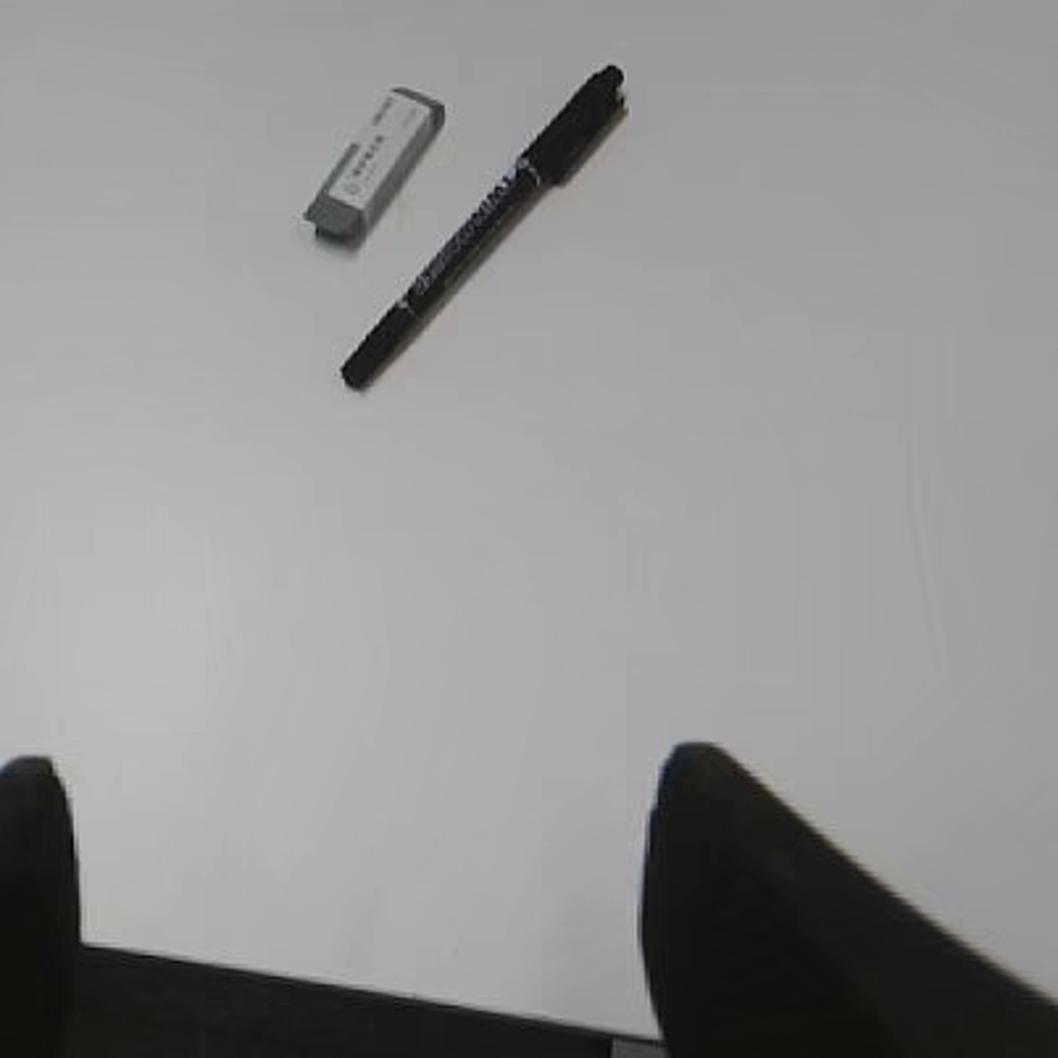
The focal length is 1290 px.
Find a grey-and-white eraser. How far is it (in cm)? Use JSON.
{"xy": [382, 156], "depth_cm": 39.3}
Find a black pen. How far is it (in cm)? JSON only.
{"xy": [564, 143], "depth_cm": 39.5}
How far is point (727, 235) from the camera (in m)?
0.39
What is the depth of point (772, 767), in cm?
32.5
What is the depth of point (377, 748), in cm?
33.0
